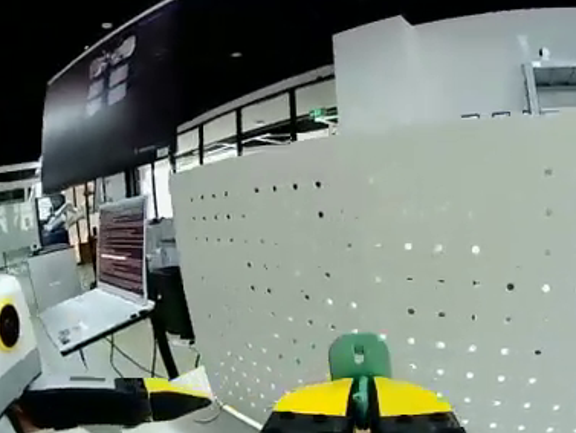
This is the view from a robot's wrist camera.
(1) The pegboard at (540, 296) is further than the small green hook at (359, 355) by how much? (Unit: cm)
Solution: 4.1 cm
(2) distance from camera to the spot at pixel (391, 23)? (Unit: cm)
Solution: 242.7 cm
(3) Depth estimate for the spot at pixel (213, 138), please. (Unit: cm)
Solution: 496.4 cm
